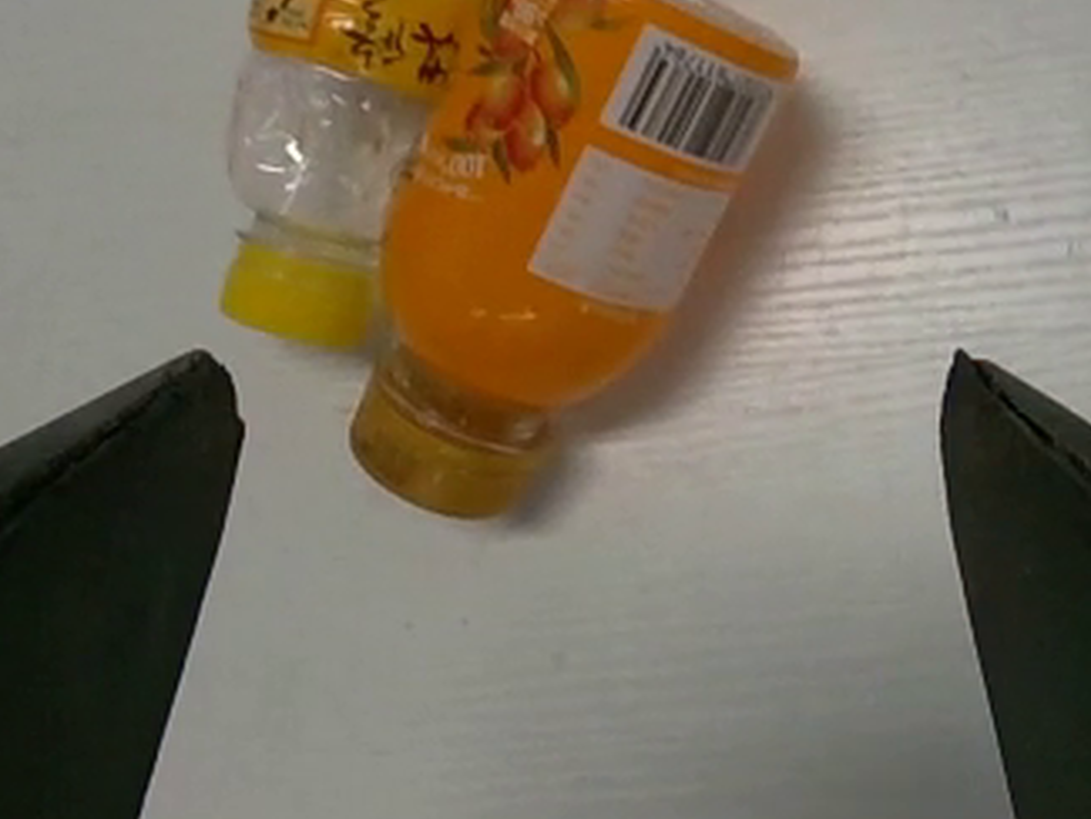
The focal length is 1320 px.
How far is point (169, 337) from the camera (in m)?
0.33
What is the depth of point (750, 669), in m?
0.28
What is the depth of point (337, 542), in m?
0.31
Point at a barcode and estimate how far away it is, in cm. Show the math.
Location: (689, 105)
Endpoints: (671, 149), (712, 58)
Span in pixels = √((712 − 671)² + (149 − 58)²) = 100 px
Physical span ≈ 1.8 cm
Distance from the camera = focal length × physical span / span in pixels = 1320 × 1.8 / 100 = 23.8 cm
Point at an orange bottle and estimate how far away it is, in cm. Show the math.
Location: (585, 156)
Endpoints: (410, 174), (674, 306)
Span in pixels = √((674 − 410)² + (306 − 174)²) = 295 px
Physical span ≈ 5.8 cm
Distance from the camera = focal length × physical span / span in pixels = 1320 × 5.8 / 295 = 26.0 cm
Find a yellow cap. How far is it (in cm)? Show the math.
Location: (287, 293)
Endpoints: (289, 338), (309, 257)
Span in pixels = √((309 − 289)² + (338 − 257)²) = 83 px
Physical span ≈ 1.9 cm
Distance from the camera = focal length × physical span / span in pixels = 1320 × 1.9 / 83 = 30.2 cm
